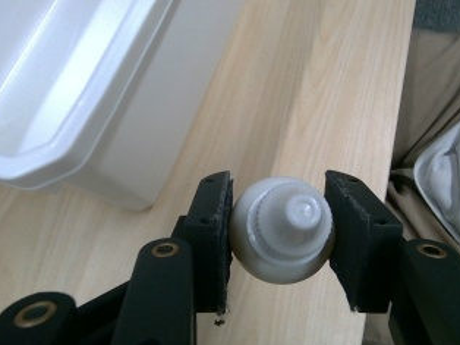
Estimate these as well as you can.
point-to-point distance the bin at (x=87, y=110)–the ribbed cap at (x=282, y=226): 0.08 meters
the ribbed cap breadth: 0.02 meters
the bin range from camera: 0.11 meters
